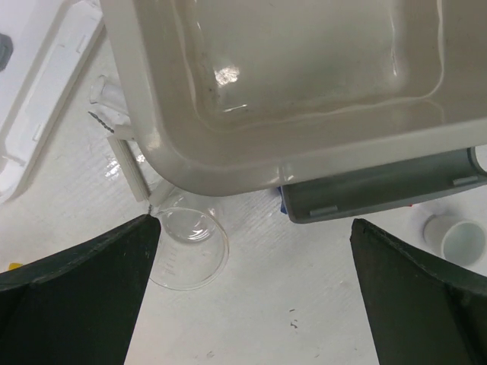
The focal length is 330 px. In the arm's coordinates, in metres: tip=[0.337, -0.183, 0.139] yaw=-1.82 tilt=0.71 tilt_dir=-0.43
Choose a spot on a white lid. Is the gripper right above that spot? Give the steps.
White lid: at (3, 106)
Going straight down, the gripper lands at: (236, 178)
Offset right in the picture: about -0.168 m
Offset up in the picture: about 0.056 m
Picture right, in the arm's axes = (cos(yaw), sin(yaw)) = (cos(-1.82), sin(-1.82)) = (-0.247, -0.969)
Picture up, in the arm's axes = (-sin(yaw), cos(yaw)) = (0.969, -0.247)
Move = offset right * picture right + offset up * picture up = -0.168 * (-0.247, -0.969) + 0.056 * (0.969, -0.247) = (0.096, 0.149) m
New position = tip + move = (0.337, -0.183) + (0.096, 0.149) = (0.433, -0.034) m
Length of the move = sqrt(0.096^2 + 0.149^2) = 0.177 m
Lined up (within 0.02 m)? 0.177 >= 0.02, so no
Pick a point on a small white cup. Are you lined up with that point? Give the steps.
Small white cup: at (455, 236)
Going straight down, the gripper lands at: (236, 178)
Offset right in the picture: about 0.199 m
Offset up in the picture: about -0.055 m
Picture right, in the arm's axes = (cos(yaw), sin(yaw)) = (cos(-1.82), sin(-1.82)) = (-0.247, -0.969)
Picture up, in the arm's axes = (-sin(yaw), cos(yaw)) = (0.969, -0.247)
Move = offset right * picture right + offset up * picture up = 0.199 * (-0.247, -0.969) + (-0.055) * (0.969, -0.247) = (-0.102, -0.179) m
New position = tip + move = (0.337, -0.183) + (-0.102, -0.179) = (0.235, -0.362) m
Length of the move = sqrt((-0.102)^2 + (-0.179)^2) = 0.206 m
Lined up (within 0.02 m)? 0.206 >= 0.02, so no
